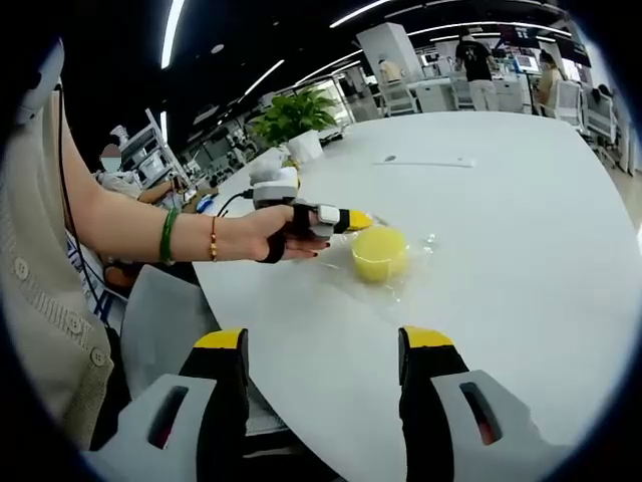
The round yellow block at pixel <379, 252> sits 27 centimetres from the camera.
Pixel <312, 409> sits 18 centimetres from the camera.
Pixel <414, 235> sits 31 centimetres from the camera.
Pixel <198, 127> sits 466 centimetres from the camera.
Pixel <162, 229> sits 21 centimetres from the camera.
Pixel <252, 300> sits 36 centimetres from the camera.
